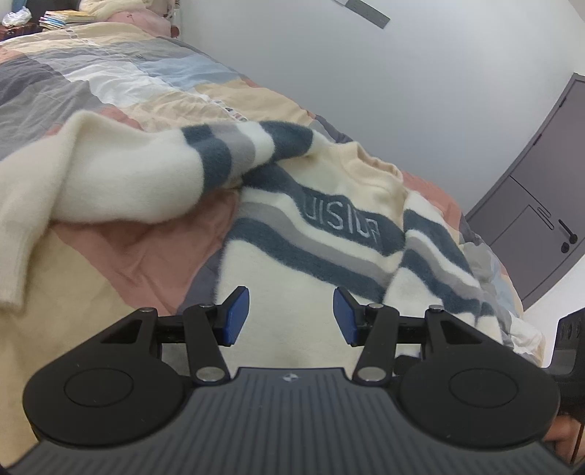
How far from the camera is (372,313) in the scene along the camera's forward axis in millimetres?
101

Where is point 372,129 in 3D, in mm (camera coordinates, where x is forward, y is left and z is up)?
(1631, -507, 629)

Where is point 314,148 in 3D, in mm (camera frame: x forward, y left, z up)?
(418, -33, 124)

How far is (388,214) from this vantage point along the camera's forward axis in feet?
1.49

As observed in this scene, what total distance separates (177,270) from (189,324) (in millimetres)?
140

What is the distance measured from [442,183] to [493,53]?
3.422 feet

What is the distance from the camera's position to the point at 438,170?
168.8 cm

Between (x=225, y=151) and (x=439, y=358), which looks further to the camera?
(x=225, y=151)

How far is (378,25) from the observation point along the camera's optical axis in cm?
124.9

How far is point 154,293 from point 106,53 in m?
0.56

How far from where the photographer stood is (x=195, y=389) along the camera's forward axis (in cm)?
5.4

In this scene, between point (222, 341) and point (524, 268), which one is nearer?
point (222, 341)

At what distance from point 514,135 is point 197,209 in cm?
212.2

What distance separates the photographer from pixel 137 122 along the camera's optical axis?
0.29 metres

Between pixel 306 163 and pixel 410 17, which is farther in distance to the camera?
pixel 410 17

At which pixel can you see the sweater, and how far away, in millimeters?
(328, 233), 331 millimeters

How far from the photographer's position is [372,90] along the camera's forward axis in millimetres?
1492

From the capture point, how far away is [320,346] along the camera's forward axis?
207mm
